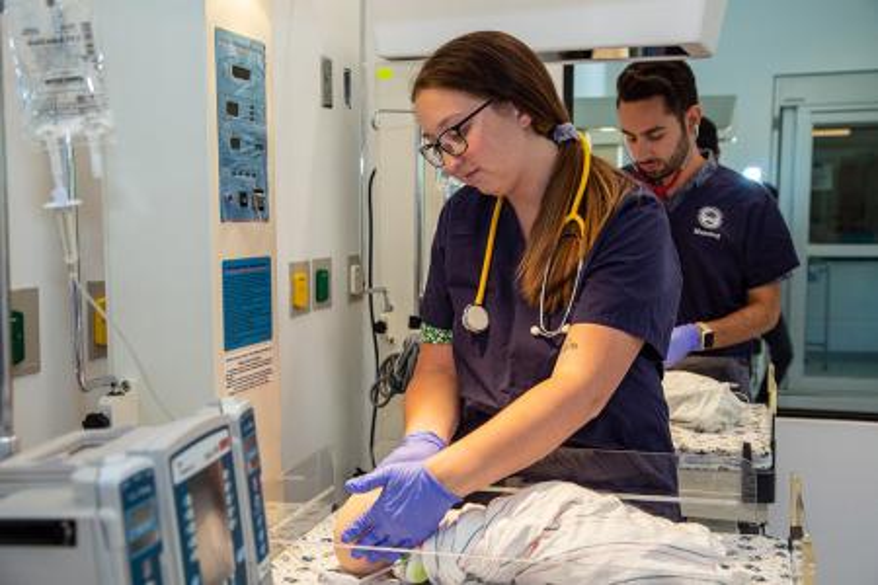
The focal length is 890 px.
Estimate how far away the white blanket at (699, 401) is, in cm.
224.4
